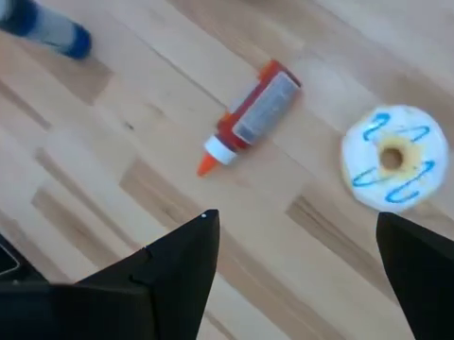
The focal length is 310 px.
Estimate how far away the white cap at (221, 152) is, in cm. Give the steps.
Actual size ≈ 2.6 cm
Edge pixels: (207, 141), (231, 160)
Size in pixels = √((231 − 207)² + (160 − 141)²) = 31 px
Depth = focal length × actual size / size in pixels = 310 × 2.6 / 31 = 26.0 cm
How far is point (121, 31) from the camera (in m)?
0.31
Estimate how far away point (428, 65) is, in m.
0.25
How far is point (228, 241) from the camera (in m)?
0.29
